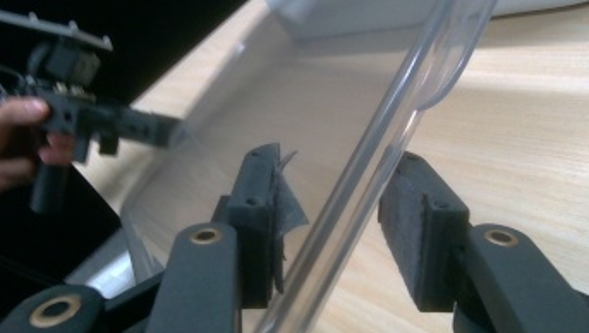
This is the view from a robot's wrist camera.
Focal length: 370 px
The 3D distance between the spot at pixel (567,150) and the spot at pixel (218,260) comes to 17.4 centimeters.
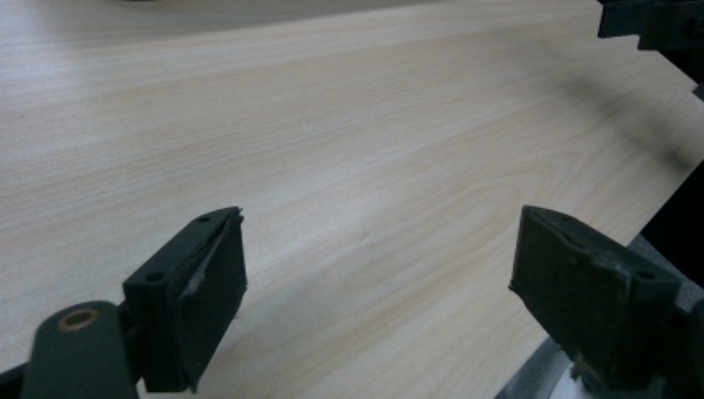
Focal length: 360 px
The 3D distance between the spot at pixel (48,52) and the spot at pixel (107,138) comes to 5.3 centimeters.
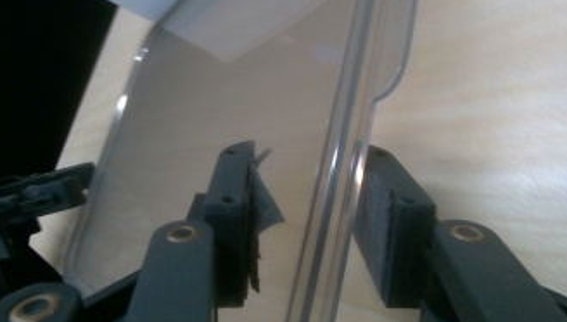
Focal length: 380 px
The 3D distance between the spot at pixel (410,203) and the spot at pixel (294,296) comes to 5.3 centimeters.
